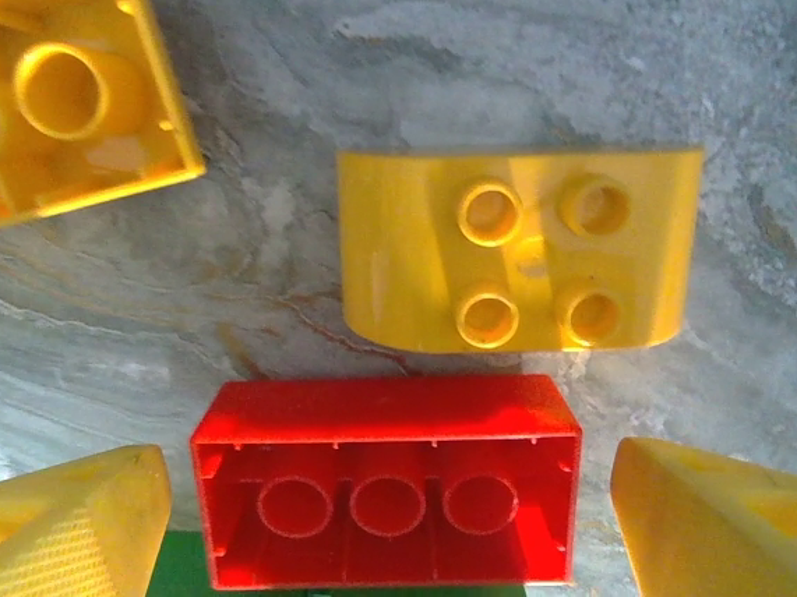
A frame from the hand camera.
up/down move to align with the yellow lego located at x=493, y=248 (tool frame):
3.9 centimeters up
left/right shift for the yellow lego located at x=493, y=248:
1.5 centimeters right
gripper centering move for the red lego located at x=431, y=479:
0.7 centimeters right / 0.4 centimeters down
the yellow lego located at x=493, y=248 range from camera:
8.2 centimeters
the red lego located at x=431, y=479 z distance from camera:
9.7 centimeters
